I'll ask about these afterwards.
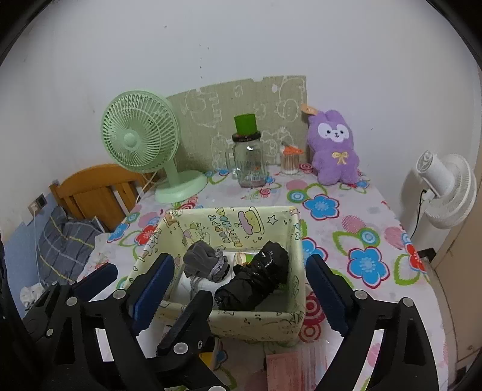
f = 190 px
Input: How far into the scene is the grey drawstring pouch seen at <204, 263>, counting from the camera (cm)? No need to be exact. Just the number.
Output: 22
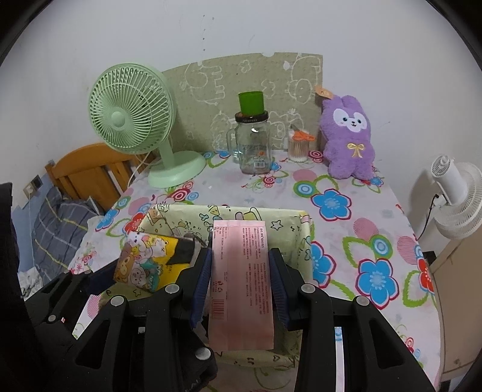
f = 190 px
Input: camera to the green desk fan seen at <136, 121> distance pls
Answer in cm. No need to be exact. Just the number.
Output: 29
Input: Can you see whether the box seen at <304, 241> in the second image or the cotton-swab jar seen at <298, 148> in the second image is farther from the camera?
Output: cotton-swab jar
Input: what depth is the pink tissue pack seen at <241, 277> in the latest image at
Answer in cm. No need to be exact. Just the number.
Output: 11
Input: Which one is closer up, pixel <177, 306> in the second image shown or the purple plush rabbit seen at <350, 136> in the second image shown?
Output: pixel <177, 306> in the second image shown
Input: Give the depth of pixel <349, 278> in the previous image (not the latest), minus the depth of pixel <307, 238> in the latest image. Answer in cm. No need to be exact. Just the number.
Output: 7
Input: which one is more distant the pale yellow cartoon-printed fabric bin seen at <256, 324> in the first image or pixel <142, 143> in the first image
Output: pixel <142, 143> in the first image
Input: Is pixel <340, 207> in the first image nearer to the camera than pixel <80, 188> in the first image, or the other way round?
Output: pixel <340, 207> in the first image
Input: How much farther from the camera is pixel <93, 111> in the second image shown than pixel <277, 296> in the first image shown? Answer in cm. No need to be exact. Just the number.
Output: 4
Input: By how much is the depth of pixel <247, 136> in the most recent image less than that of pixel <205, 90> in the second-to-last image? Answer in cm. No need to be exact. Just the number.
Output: 11
